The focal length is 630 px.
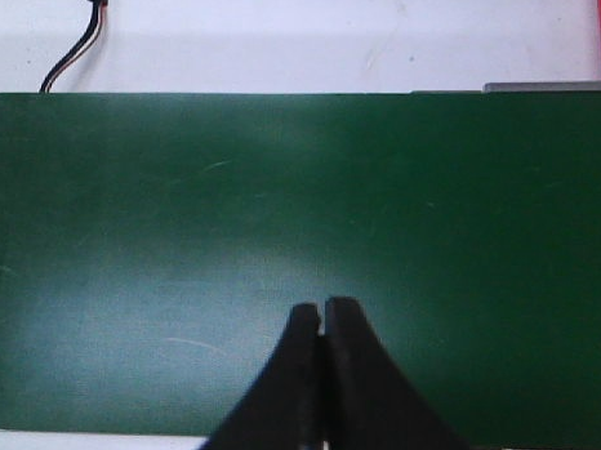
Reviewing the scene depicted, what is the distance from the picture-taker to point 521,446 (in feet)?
0.806

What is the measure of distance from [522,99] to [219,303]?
159 millimetres

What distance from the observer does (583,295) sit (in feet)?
0.842

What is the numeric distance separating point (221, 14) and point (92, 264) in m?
0.183

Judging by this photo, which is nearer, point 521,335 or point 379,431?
point 379,431

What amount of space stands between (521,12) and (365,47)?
94 millimetres

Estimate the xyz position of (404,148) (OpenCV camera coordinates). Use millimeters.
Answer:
(46, -34, 277)

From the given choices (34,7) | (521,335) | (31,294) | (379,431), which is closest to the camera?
(379,431)

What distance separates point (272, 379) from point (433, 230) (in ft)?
0.627

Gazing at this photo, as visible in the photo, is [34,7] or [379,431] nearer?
[379,431]

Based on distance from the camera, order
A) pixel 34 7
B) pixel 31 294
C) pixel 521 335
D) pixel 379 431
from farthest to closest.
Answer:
1. pixel 34 7
2. pixel 31 294
3. pixel 521 335
4. pixel 379 431

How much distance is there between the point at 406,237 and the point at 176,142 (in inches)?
4.38

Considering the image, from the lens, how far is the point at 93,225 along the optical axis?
0.281 meters

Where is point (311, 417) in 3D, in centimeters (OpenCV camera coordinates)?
(0.1, 2.4, 8.2)

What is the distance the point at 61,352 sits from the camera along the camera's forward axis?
0.269 m

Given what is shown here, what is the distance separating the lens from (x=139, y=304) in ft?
0.889

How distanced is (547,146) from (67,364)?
0.724 ft

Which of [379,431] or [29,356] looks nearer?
[379,431]

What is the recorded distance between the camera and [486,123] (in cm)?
27.6

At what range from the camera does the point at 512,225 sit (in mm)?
266

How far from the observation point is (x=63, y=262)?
0.278 metres

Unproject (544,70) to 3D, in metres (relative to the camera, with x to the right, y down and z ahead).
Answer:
(0.139, -0.088, 0.353)

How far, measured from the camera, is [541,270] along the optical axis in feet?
0.855
